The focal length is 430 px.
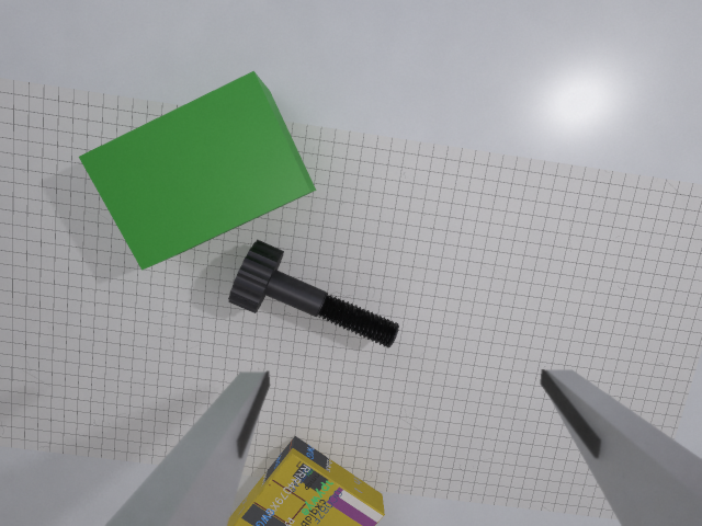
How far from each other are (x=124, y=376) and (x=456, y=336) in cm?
21.0

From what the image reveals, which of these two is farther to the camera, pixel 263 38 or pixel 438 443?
pixel 438 443

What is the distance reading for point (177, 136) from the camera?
20.5 cm

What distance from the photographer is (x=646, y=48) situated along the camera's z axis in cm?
24.3

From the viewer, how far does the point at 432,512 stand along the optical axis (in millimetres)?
295

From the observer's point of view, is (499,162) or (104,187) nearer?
(104,187)

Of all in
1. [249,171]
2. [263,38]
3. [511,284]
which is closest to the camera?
[249,171]

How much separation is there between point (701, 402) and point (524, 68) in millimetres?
242

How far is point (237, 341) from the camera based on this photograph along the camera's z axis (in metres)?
0.271

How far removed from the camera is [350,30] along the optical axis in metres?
0.240

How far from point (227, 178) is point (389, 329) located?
119 millimetres

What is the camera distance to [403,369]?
27.5 centimetres

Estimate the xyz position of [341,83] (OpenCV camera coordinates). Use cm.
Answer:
(-0.5, -10.1, 24.5)

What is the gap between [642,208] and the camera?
0.850ft

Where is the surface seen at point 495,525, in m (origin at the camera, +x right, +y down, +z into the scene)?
(0.099, 0.180, 0.297)

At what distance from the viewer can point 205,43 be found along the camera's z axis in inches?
9.44

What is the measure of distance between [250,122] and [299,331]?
0.128m
